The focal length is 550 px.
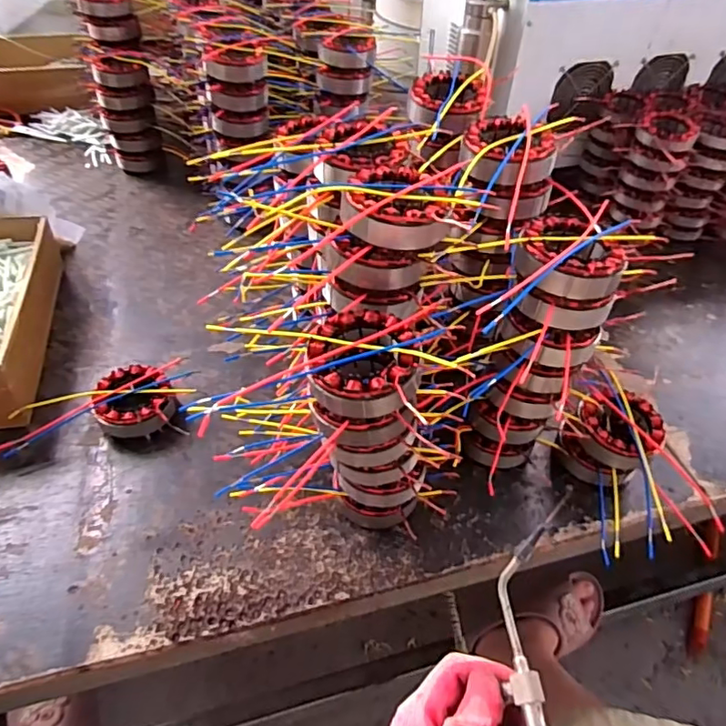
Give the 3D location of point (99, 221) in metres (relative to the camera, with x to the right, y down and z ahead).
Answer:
(-0.431, -0.232, 0.892)

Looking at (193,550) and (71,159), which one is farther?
(71,159)

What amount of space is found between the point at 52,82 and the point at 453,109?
3.649ft

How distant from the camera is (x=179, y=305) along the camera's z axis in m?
0.77

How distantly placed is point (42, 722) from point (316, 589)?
1.583ft

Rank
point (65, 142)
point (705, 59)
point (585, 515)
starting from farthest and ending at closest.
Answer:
point (65, 142), point (705, 59), point (585, 515)

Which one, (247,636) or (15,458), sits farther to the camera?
(15,458)

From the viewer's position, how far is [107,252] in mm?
849

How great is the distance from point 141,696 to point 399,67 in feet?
3.58

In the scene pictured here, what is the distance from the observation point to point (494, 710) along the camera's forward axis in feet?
0.96

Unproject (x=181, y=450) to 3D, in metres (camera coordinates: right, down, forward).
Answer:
(-0.200, 0.097, 0.602)

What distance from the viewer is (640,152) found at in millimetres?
841

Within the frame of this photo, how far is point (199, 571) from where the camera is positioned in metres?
0.51

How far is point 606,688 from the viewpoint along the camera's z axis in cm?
94.1

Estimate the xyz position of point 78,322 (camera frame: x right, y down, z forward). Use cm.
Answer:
(-37.9, -5.4, 72.7)

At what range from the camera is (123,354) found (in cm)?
69.7

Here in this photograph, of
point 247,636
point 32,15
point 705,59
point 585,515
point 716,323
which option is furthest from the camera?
point 32,15

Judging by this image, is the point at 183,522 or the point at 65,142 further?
the point at 65,142

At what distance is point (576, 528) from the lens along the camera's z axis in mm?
557

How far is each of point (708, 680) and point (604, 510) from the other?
67.6 centimetres

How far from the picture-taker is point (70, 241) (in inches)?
33.13

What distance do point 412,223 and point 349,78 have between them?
0.52m

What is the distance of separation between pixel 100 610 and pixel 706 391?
72.8 centimetres
